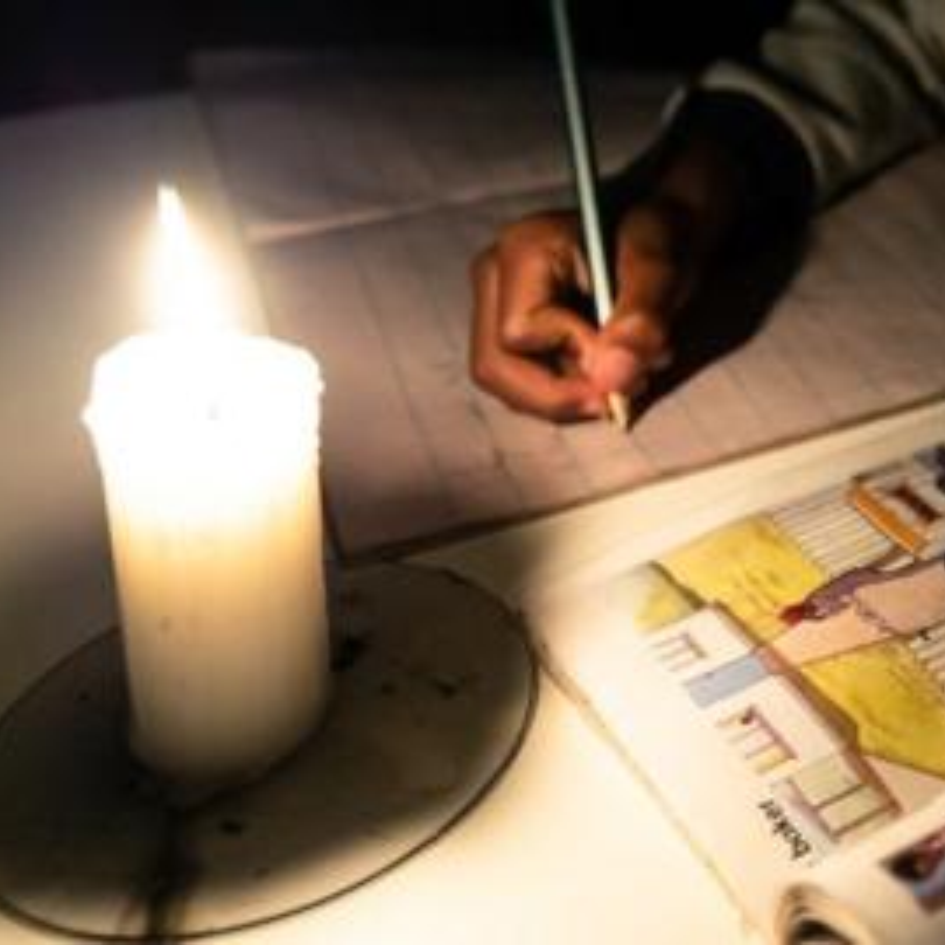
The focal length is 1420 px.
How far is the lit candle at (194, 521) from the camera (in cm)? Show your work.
Edges: (175, 188), (194, 786)
True size ≈ 16.6 cm
Size in the image = √((194 - 175)² + (786 - 188)²) = 598 px
Depth = focal length × true size / size in the image = 1420 × 16.6 / 598 = 39.4 cm
